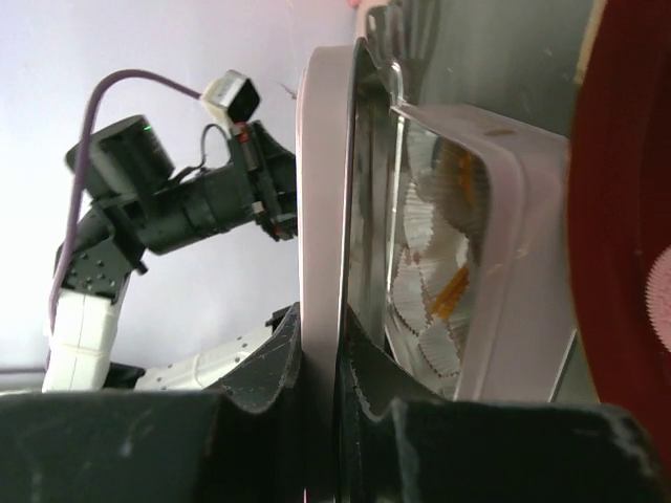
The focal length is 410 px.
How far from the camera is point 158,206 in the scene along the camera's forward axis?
36.3cm

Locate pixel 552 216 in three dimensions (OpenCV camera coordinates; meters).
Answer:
(0.088, -0.016, 0.165)

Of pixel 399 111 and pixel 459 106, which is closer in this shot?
pixel 399 111

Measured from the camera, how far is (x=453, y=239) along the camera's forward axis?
262 millimetres

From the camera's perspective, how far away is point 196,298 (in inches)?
31.65

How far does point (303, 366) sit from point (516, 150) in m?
0.137

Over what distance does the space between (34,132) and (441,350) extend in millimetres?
725

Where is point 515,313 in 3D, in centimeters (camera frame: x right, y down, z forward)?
(8.1, 2.7, 18.5)

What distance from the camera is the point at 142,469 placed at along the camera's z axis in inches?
1.18

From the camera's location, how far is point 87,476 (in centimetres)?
3.0

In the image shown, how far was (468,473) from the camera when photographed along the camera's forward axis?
0.030m

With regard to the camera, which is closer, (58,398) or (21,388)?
(58,398)

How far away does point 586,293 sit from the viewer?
158 millimetres

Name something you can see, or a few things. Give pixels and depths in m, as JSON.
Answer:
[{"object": "lid", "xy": [322, 210], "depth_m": 0.094}, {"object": "tin", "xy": [503, 272], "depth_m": 0.174}]

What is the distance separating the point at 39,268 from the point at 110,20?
0.443 m

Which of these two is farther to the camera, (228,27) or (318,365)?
(228,27)

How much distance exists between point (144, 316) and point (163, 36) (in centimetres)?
50.7

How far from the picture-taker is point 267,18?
25.89 inches
